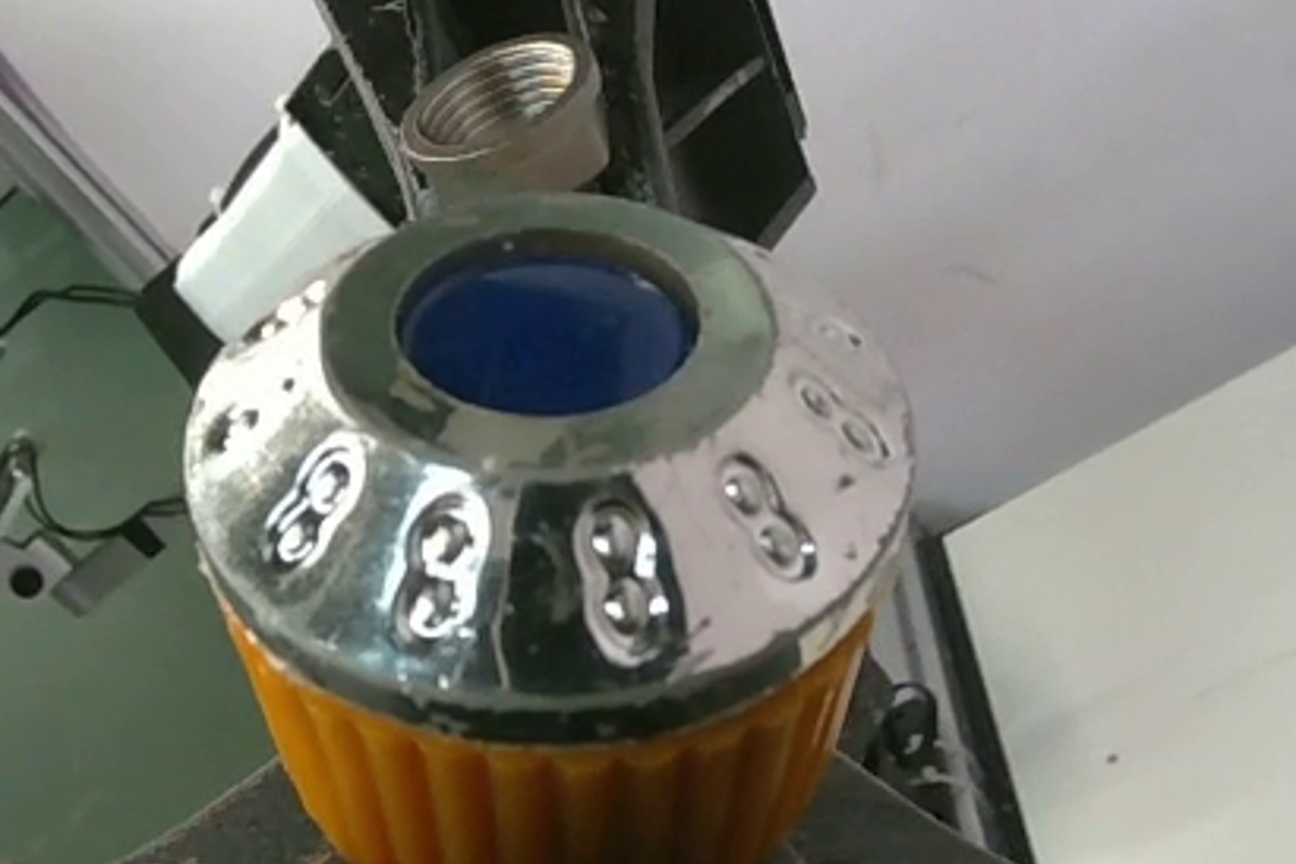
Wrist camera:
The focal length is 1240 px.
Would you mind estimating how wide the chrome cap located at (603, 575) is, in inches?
1.5 in
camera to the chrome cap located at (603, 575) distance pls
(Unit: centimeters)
5.6 cm
